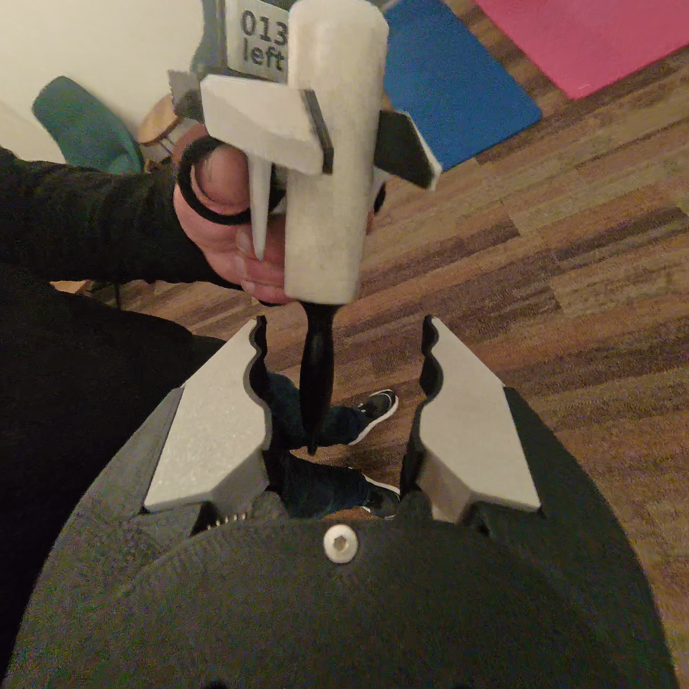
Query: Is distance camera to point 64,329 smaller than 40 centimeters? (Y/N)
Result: Y
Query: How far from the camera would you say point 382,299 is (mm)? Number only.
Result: 1498
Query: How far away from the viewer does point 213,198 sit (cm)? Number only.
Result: 12.5
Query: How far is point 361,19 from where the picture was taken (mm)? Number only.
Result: 76
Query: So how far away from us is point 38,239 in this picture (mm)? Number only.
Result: 274
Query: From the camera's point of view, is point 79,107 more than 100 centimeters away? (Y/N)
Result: Y
